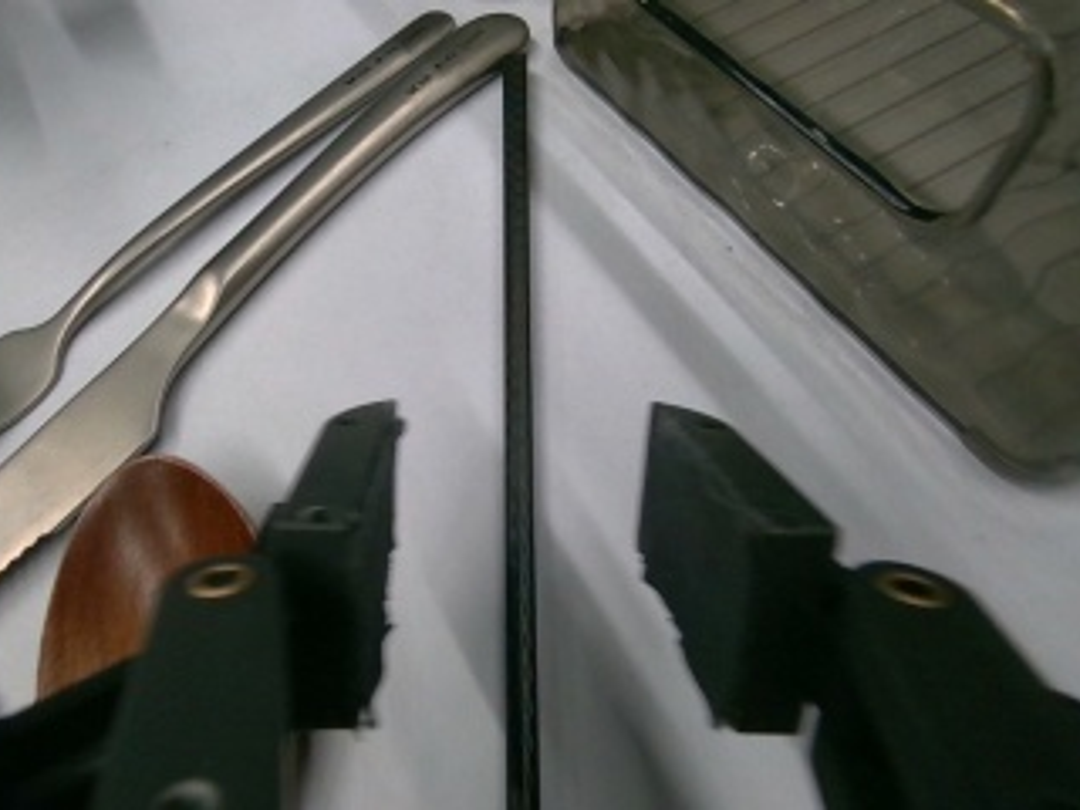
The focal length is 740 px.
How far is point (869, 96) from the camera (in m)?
0.108
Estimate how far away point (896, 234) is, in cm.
11.5
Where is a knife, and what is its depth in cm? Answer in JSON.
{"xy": [102, 430], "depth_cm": 14.3}
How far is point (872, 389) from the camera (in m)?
0.131
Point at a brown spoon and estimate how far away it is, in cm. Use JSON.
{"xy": [163, 518], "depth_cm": 11.6}
